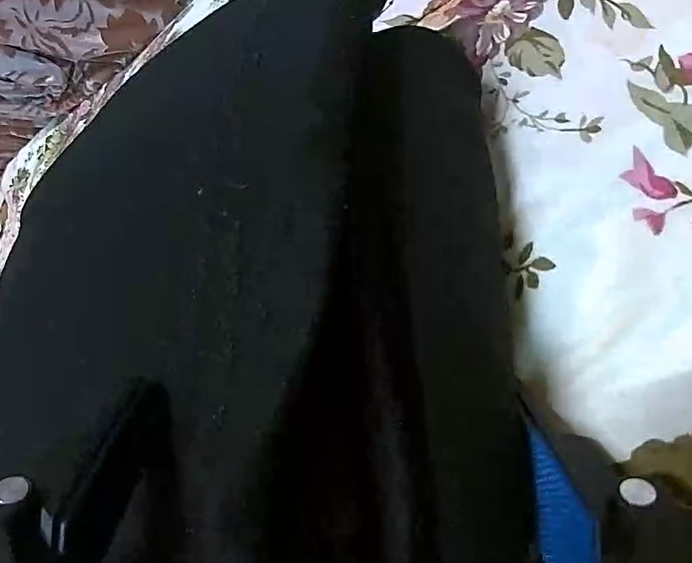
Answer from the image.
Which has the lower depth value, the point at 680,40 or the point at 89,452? The point at 89,452
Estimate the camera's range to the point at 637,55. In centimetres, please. 12.1 centimetres
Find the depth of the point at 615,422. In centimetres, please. 9.1 centimetres
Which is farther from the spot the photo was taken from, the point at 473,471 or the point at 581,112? The point at 581,112
